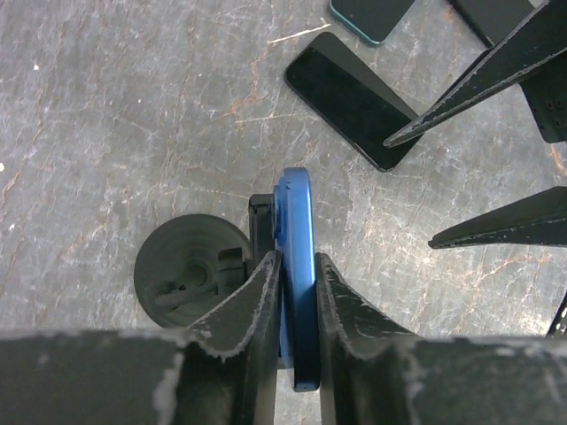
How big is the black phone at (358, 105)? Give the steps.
Actual size ≈ 14.6 cm
Opposite edges: (302, 52), (407, 151)
Size in the image = √((407 - 302)² + (151 - 52)²) = 144 px
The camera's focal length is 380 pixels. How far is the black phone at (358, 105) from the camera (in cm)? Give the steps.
Depth = focal length × actual size / size in the image = 380 × 14.6 / 144 = 38.5 cm
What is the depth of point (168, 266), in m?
0.354
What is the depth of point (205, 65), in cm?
37.5
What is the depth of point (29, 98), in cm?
35.0
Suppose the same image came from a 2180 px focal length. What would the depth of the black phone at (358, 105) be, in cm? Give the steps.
Depth = focal length × actual size / size in the image = 2180 × 14.6 / 144 = 221.0 cm
